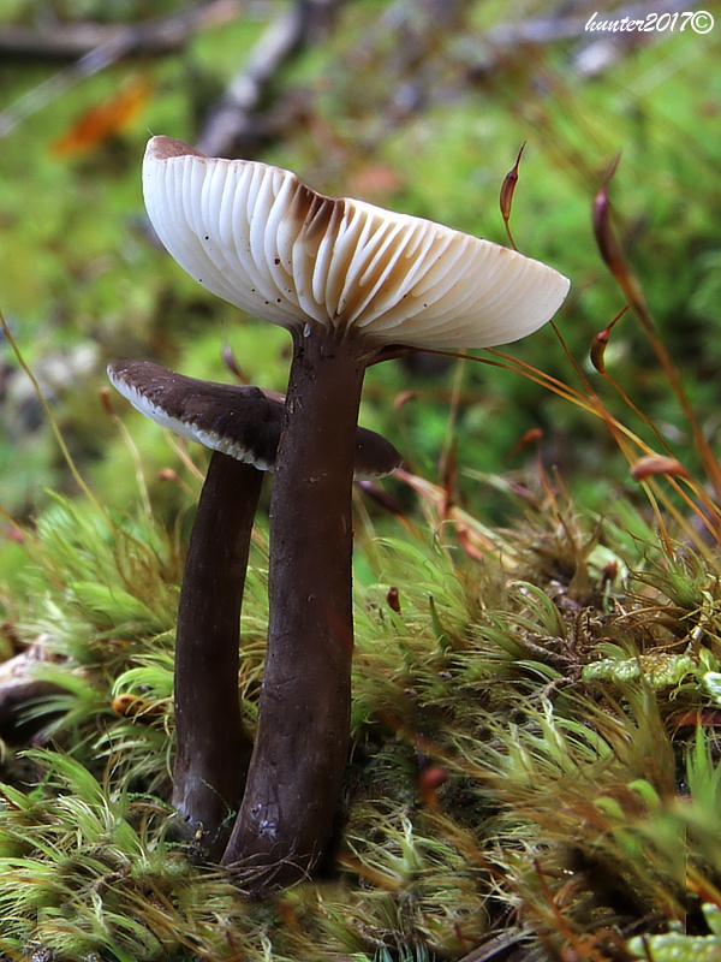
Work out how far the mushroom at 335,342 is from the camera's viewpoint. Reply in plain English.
The mushroom at 335,342 lies at roughly 10.7 cm from the camera.
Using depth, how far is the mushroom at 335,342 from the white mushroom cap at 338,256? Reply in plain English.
The Euclidean distance from the mushroom at 335,342 to the white mushroom cap at 338,256 measures 1.2 cm.
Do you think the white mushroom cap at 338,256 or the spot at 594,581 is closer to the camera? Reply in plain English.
Of the spot at 594,581 and the white mushroom cap at 338,256, the one nearer the lens is the white mushroom cap at 338,256.
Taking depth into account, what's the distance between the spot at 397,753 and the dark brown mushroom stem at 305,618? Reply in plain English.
The dark brown mushroom stem at 305,618 lies at a distance from the spot at 397,753 of about 1.5 cm.
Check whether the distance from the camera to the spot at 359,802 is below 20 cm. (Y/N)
Y.
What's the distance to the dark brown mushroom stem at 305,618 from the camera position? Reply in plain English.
The range from the camera to the dark brown mushroom stem at 305,618 is 10.5 cm.
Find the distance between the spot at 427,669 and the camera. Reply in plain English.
In this image, the depth of the spot at 427,669 is roughly 11.0 cm.
